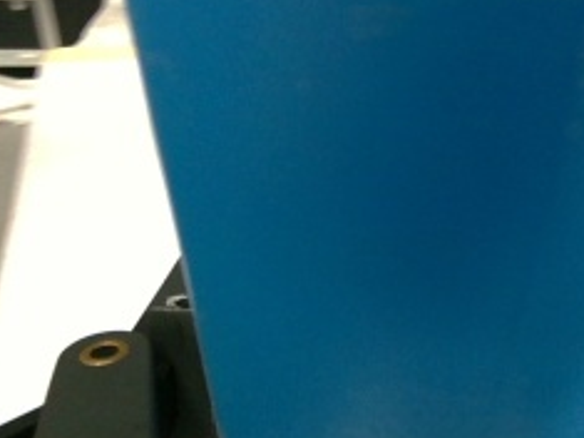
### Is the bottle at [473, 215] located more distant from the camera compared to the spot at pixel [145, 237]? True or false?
false

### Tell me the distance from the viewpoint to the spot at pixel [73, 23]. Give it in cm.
188.5 centimeters

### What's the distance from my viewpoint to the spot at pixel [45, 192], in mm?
373 millimeters

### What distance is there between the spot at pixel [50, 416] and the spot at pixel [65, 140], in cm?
39.9 centimeters

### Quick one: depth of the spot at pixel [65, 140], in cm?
42.8 centimeters

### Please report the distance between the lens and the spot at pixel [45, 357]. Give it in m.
0.270 meters

